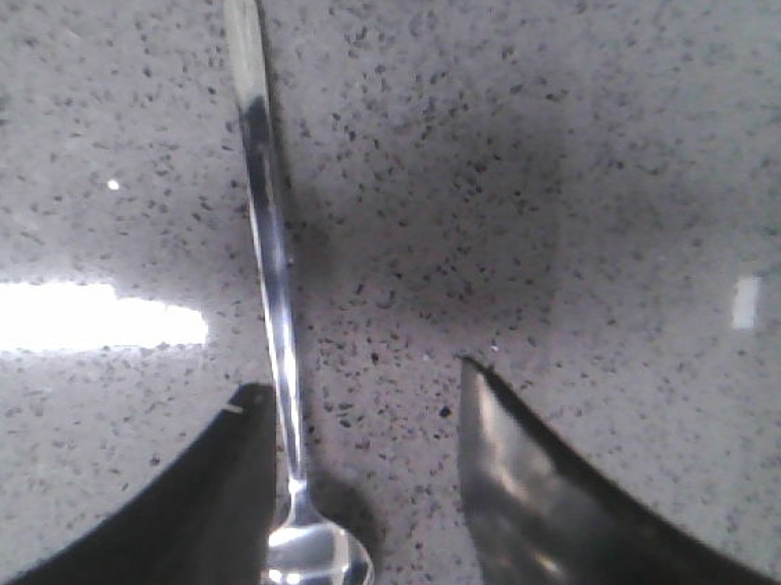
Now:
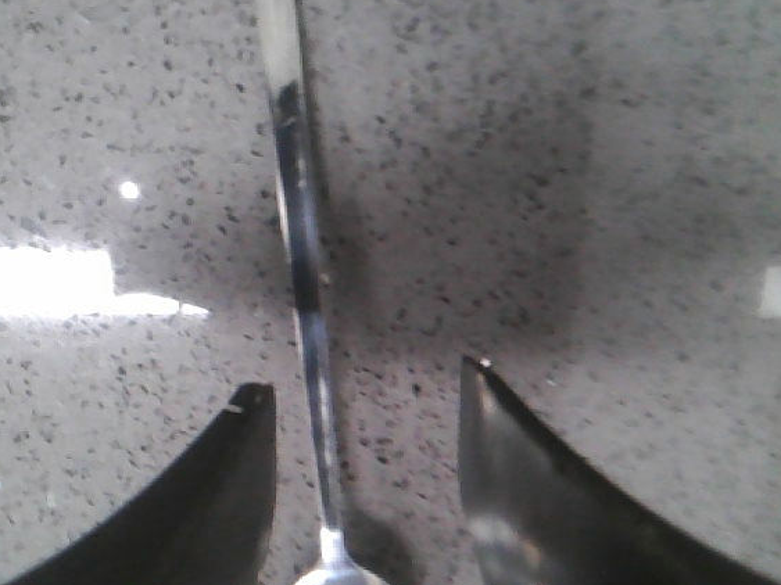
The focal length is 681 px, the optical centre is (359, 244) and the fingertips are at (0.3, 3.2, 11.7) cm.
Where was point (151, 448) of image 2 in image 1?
[133, 419]
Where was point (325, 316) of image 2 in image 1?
[290, 293]
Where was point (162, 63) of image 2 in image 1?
[143, 70]
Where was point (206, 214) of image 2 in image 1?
[181, 203]
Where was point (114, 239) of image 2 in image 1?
[99, 227]
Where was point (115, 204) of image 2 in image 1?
[100, 196]
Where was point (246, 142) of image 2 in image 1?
[217, 138]
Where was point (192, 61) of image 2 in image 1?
[168, 69]
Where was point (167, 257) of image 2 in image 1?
[146, 242]
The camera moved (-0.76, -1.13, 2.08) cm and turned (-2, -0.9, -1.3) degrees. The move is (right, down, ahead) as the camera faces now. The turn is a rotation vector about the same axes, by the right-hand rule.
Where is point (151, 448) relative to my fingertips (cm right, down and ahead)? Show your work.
Match in image 1: (133, 419)
Lens distortion: small
Without the rotation = (133, 419) rotated by (2, 0.9, 1.3) degrees = (143, 388)
Disparity in y = 388 - 448 = -60 px
Pixels from centre = 388 - 244 = 144 px
Depth = (focal length × move down - pixels from centre × move ahead) / disparity = (681 × (-1.13) - 144 × 2.08) / (-60) = (-769.53 - 299.52) / (-60) = -1069.05 / (-60) = 17.8 cm
Right of the camera = (x - centre x) × depth / focal length = (151 - 359) × 17.8 / 681 = -5.4 cm
Down from the camera = (y - centre y) × depth / focal length = (448 - 244) × 17.8 / 681 = 5.3 cm
Offset = (right, down, depth) - fingertips = (-5.4, 5.3, 17.8) - (0.3, 3.2, 11.7) = (-5.7, 2.1, 6.1) cm
Between the fingers? no
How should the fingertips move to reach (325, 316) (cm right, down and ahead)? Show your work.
Match in image 1: (290, 293)
Lens distortion: small
Without the rotation = (290, 293) rotated by (2, 0.9, 1.3) degrees = (300, 268)
Disparity in y = 268 - 316 = -48 px
Pixels from centre = 268 - 244 = 24 px
Depth = (focal length × move down - pixels from centre × move ahead) / disparity = (681 × (-1.13) - 24 × 2.08) / (-48) = (-769.53 - 49.92) / (-48) = -819.45 / (-48) = 17.1 cm
Right of the camera = (x - centre x) × depth / focal length = (325 - 359) × 17.1 / 681 = -0.9 cm
Down from the camera = (y - centre y) × depth / focal length = (316 - 244) × 17.1 / 681 = 1.8 cm
Offset = (right, down, depth) - fingertips = (-0.9, 1.8, 17.1) - (0.3, 3.2, 11.7) = (-1.2, -1.4, 5.4) cm
Between the fingers? no
